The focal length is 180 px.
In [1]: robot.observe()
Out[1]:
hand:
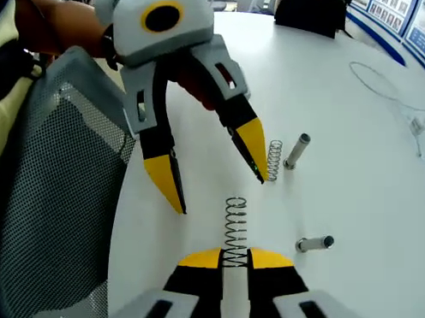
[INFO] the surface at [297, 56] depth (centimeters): 34
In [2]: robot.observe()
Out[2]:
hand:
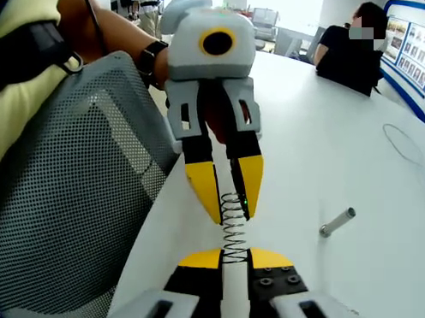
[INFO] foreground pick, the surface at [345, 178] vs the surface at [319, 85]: surface at [345, 178]
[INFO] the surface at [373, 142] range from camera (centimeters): 28
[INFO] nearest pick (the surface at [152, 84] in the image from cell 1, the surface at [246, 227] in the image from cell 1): surface at [152, 84] in the image from cell 1
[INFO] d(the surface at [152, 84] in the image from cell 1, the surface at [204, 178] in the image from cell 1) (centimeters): 12
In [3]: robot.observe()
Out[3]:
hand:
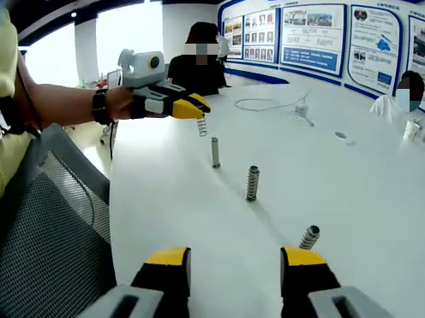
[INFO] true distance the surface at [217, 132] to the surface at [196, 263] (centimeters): 34
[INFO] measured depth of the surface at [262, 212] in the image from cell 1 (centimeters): 19
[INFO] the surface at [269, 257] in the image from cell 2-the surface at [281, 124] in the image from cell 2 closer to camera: surface at [269, 257] in the image from cell 2
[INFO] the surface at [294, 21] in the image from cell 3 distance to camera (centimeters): 192
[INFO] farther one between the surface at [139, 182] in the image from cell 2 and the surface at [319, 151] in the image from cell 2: surface at [319, 151] in the image from cell 2
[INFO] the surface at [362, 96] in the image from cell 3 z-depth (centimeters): 148
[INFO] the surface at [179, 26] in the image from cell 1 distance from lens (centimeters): 10
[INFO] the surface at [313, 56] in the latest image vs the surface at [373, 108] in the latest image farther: surface at [313, 56] in the latest image
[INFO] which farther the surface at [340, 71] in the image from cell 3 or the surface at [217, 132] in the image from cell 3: surface at [340, 71] in the image from cell 3
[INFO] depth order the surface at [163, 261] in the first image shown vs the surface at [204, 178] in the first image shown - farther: surface at [204, 178] in the first image shown
